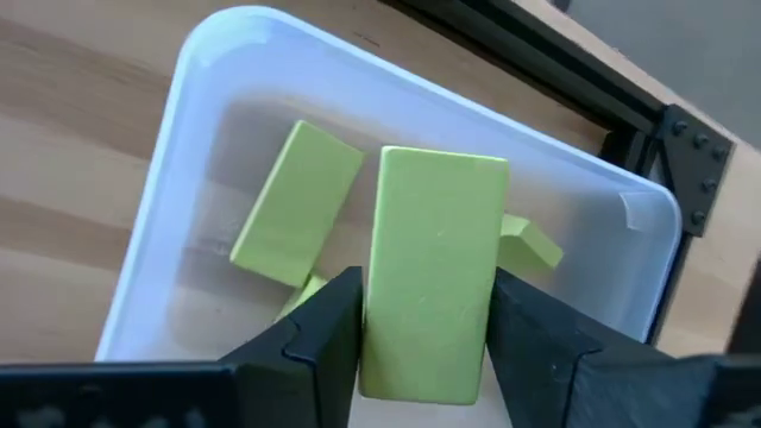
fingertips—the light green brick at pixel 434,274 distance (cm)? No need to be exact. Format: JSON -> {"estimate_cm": 2}
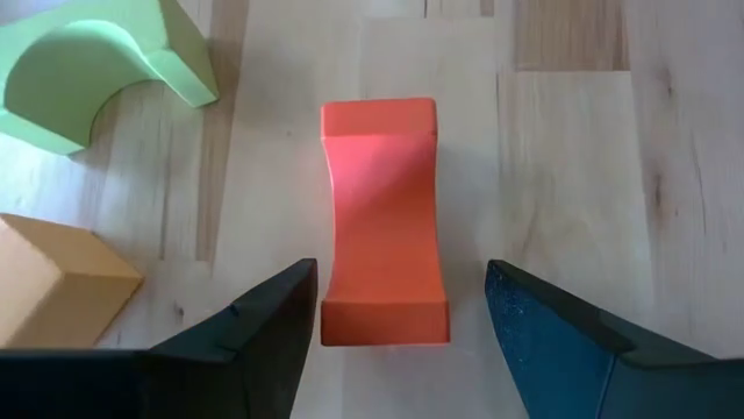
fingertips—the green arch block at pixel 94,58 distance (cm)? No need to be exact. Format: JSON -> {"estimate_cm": 12}
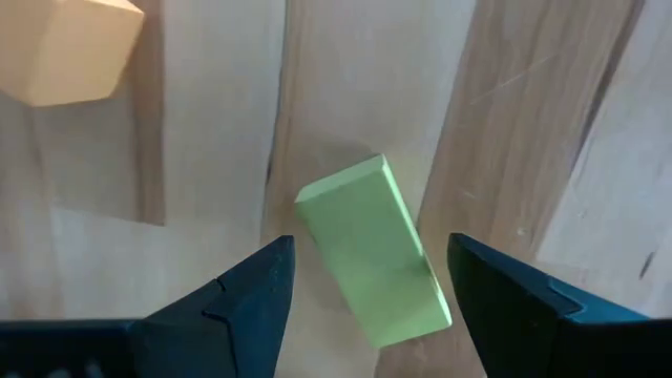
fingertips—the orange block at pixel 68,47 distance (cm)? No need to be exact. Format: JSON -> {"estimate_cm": 10}
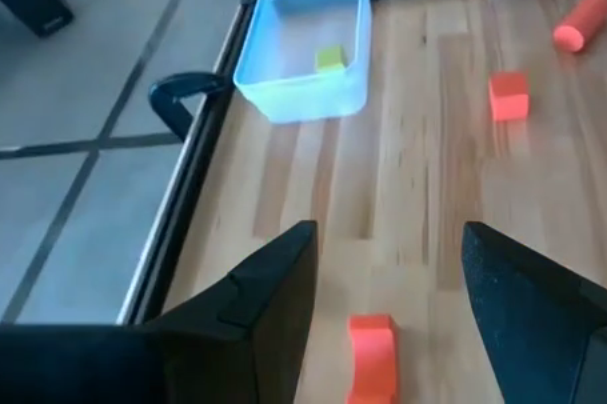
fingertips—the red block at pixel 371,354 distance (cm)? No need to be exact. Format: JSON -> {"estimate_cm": 21}
